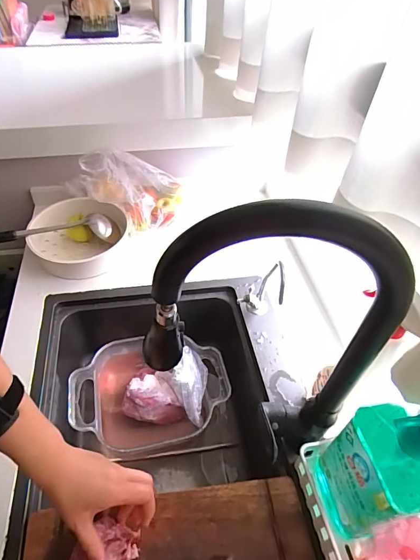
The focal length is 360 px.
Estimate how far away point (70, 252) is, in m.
0.786
